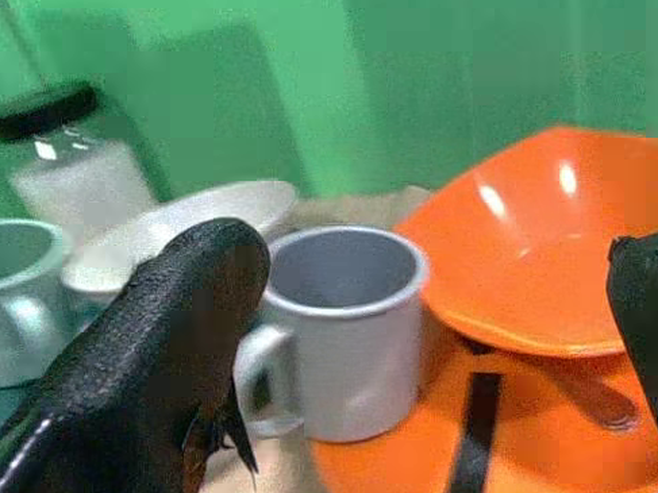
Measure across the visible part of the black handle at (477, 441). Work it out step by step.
Actual size ≈ 1.5 cm
Endpoints: (461, 438), (492, 445)
Size in pixels = √((492 - 461)² + (445 - 438)²) = 32 px
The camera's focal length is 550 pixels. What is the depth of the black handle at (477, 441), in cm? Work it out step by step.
Depth = focal length × actual size / size in pixels = 550 × 1.5 / 32 = 25.8 cm
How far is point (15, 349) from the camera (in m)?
0.311
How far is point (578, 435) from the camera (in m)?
0.247
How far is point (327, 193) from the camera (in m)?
0.518
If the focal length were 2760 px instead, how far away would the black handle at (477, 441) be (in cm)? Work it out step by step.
Depth = focal length × actual size / size in pixels = 2760 × 1.5 / 32 = 129.4 cm
